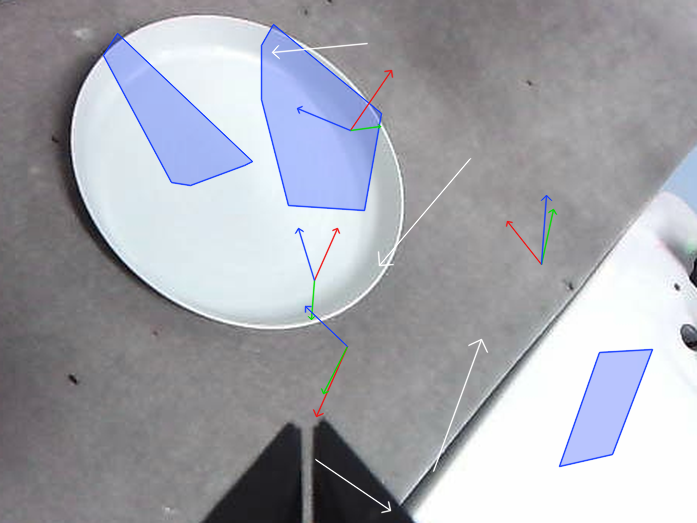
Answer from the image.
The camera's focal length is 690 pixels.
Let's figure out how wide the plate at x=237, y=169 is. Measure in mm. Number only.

188

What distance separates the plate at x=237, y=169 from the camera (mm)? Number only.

386

